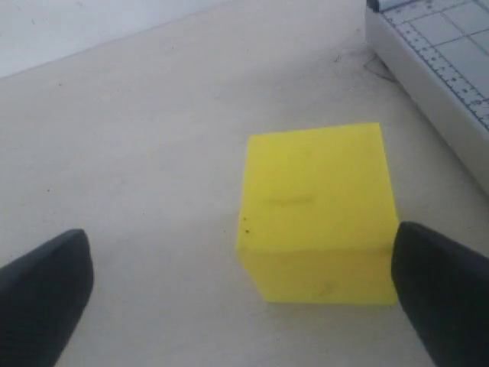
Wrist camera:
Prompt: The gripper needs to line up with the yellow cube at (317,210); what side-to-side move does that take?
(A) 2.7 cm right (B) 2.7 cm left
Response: A

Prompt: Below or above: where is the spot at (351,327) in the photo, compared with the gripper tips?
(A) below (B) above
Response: A

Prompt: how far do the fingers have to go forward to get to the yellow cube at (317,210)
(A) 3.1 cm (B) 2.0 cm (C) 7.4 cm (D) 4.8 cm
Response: A

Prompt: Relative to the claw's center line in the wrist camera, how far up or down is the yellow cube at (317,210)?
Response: 0.4 cm up

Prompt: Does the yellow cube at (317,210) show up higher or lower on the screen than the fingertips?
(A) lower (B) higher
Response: B

